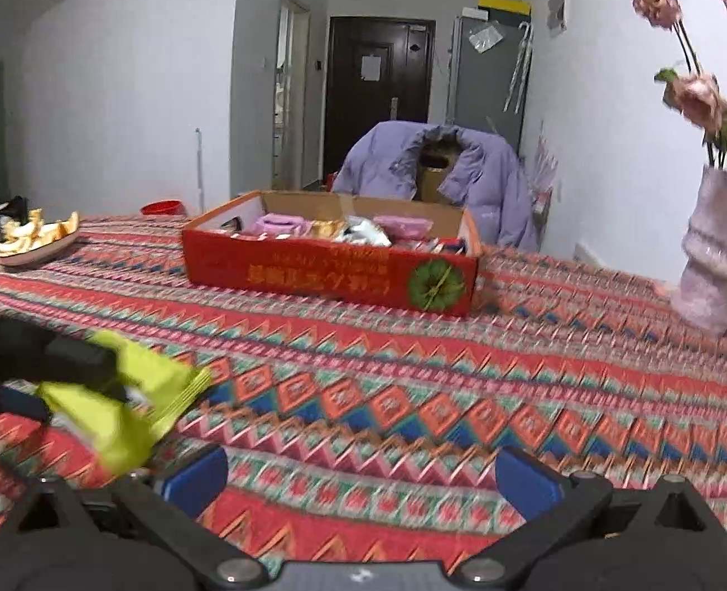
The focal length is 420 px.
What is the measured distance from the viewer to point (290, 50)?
11.260 feet

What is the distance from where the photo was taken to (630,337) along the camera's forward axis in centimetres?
41.9

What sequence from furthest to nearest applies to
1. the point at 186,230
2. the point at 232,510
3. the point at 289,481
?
the point at 186,230
the point at 289,481
the point at 232,510

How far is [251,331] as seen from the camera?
1.240 feet

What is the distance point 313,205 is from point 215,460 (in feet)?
1.83

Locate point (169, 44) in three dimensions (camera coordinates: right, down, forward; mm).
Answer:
(-1385, -1885, 2386)

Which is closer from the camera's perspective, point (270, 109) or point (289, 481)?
point (289, 481)

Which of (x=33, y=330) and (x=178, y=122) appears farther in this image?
(x=178, y=122)

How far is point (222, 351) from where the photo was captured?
0.34 m

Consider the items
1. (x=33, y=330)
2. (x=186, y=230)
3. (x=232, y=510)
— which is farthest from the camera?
(x=186, y=230)

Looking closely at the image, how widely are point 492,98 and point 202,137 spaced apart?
2.07 meters

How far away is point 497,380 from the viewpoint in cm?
33.1

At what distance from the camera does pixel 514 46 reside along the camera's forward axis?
2451mm

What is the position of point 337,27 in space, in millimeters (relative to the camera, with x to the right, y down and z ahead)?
(-291, -3130, 4086)

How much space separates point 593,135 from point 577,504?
65.61 inches

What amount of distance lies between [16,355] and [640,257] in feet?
3.97

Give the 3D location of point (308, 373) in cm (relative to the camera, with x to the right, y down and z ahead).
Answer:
(-4.4, 6.1, 32.5)

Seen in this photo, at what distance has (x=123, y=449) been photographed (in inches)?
8.47

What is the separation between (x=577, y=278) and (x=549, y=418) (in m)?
0.36

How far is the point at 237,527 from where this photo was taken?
191 mm

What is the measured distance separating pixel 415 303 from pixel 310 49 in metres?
4.40

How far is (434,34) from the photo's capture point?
396.2cm
